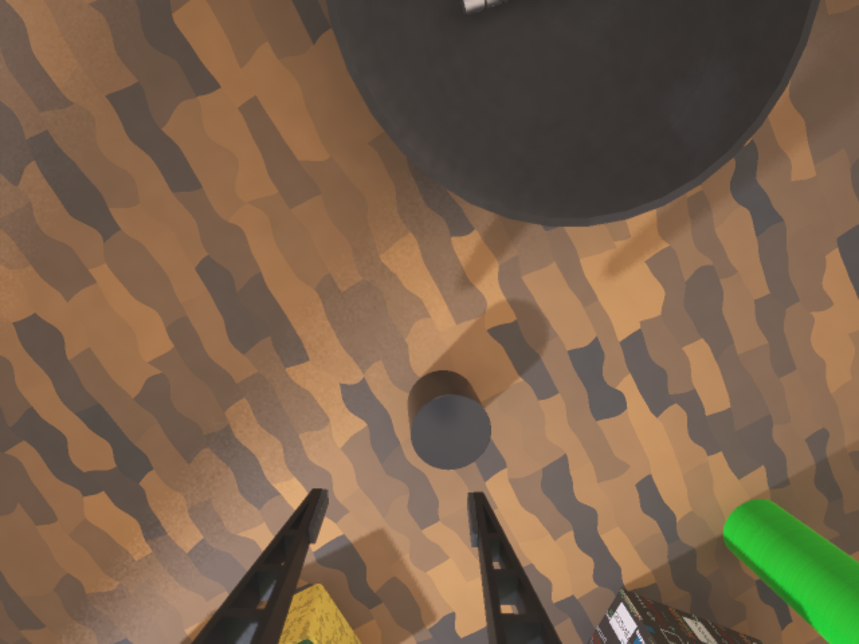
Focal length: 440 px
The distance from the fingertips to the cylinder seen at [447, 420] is 42 mm.
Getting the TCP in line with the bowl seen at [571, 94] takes 73 mm right and 143 mm up.
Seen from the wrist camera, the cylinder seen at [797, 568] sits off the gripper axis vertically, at 68 mm down.
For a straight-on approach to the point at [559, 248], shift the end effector 73 mm right and 76 mm up.
